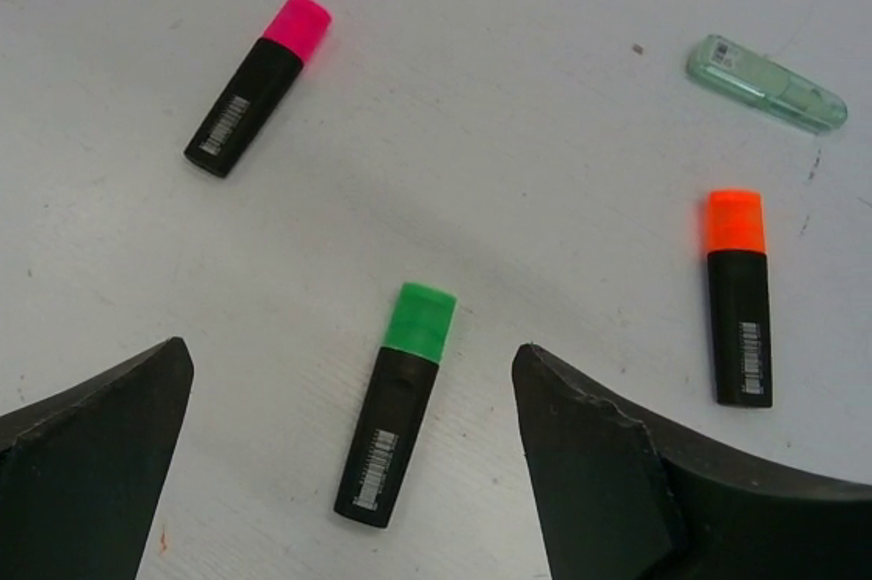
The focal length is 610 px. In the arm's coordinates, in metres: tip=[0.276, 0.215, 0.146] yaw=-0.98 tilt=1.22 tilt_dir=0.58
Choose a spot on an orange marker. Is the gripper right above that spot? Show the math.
Orange marker: pixel (736, 228)
Spot straight below the gripper: (351, 421)
Error right in the image ≈ 0.183 m
Error up in the image ≈ 0.092 m
Image right, in the arm's axes = (cos(yaw), sin(yaw)) = (cos(-0.98), sin(-0.98)) = (0.557, -0.830)
Image up, in the arm's axes = (-sin(yaw), cos(yaw)) = (0.830, 0.557)
Move = error right * image right + error up * image up = 0.183 * (0.557, -0.830) + 0.092 * (0.830, 0.557) = (0.178, -0.101) m
Goal = tip + move = (0.276, 0.215) + (0.178, -0.101) = (0.454, 0.114) m
Distance to move = sqrt(0.178^2 + (-0.101)^2) = 0.205 m
Lined up (within 0.02 m)? 0.205 >= 0.02, so no
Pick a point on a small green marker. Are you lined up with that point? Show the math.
Small green marker: pixel (401, 383)
Spot straight below the gripper: (351, 421)
Error right in the image ≈ 0.021 m
Error up in the image ≈ 0.015 m
Image right, in the arm's axes = (cos(yaw), sin(yaw)) = (cos(-0.98), sin(-0.98)) = (0.557, -0.830)
Image up, in the arm's axes = (-sin(yaw), cos(yaw)) = (0.830, 0.557)
Move = error right * image right + error up * image up = 0.021 * (0.557, -0.830) + 0.015 * (0.830, 0.557) = (0.024, -0.009) m
Goal = tip + move = (0.276, 0.215) + (0.024, -0.009) = (0.300, 0.206) m
Distance to move = sqrt(0.024^2 + (-0.009)^2) = 0.026 m
Lined up (within 0.02 m)? 0.026 >= 0.02, so no
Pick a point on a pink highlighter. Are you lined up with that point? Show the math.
Pink highlighter: pixel (276, 58)
Spot straight below the gripper: (351, 421)
Error right in the image ≈ -0.041 m
Error up in the image ≈ 0.176 m
Image right, in the arm's axes = (cos(yaw), sin(yaw)) = (cos(-0.98), sin(-0.98)) = (0.557, -0.830)
Image up, in the arm's axes = (-sin(yaw), cos(yaw)) = (0.830, 0.557)
Move = error right * image right + error up * image up = -0.041 * (0.557, -0.830) + 0.176 * (0.830, 0.557) = (0.123, 0.132) m
Goal = tip + move = (0.276, 0.215) + (0.123, 0.132) = (0.399, 0.347) m
Distance to move = sqrt(0.123^2 + 0.132^2) = 0.180 m
Lined up (within 0.02 m)? 0.180 >= 0.02, so no
